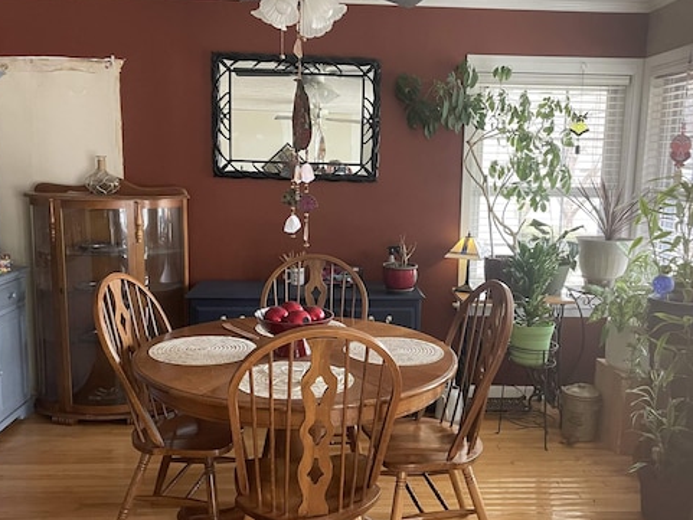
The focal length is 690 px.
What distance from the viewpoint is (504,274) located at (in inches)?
136

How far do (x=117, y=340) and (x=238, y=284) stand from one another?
122 cm

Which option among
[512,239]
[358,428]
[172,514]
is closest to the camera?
[358,428]

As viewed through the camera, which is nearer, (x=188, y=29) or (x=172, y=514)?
(x=172, y=514)

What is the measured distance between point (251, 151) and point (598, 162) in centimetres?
173

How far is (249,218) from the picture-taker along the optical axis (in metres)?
3.70

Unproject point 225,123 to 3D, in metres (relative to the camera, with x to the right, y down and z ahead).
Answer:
(-0.62, -0.70, 3.61)

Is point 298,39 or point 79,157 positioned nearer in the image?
point 298,39

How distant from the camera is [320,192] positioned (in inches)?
145

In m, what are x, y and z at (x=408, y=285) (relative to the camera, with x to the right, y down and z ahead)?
(0.31, 0.13, 3.46)

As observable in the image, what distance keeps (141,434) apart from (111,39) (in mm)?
2177

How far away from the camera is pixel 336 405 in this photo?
1.84 metres

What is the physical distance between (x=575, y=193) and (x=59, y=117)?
2692 millimetres

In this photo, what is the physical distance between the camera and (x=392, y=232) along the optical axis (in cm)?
372

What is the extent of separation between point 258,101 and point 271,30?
1.17 feet

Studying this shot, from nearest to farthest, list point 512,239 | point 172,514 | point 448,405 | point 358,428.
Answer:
1. point 358,428
2. point 172,514
3. point 448,405
4. point 512,239

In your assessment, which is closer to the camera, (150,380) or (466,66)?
(150,380)

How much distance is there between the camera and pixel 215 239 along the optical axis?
371 centimetres

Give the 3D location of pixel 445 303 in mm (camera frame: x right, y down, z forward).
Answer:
(545, 237, 3778)

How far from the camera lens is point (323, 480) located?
1776 mm

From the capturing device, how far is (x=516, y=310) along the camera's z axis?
3339mm

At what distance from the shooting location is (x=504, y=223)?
12.1ft

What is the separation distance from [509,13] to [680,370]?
3.60 metres
